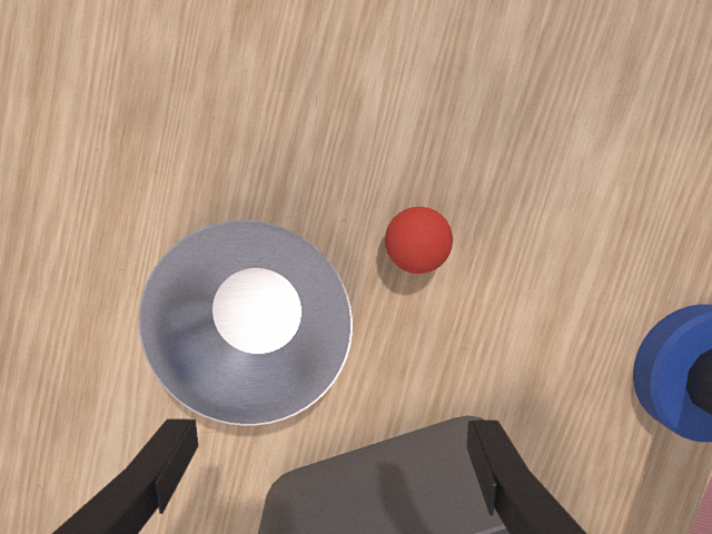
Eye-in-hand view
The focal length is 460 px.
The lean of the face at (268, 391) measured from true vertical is 43 deg.
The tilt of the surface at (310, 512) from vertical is 0 deg.
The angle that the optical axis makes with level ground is 81 deg.
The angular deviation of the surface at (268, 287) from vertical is 90 deg.
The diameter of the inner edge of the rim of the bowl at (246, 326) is 4.6in.
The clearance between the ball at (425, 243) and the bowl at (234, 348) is 1.3in.
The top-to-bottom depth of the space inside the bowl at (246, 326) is 1.4in.
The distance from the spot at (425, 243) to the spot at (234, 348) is 5.5in.
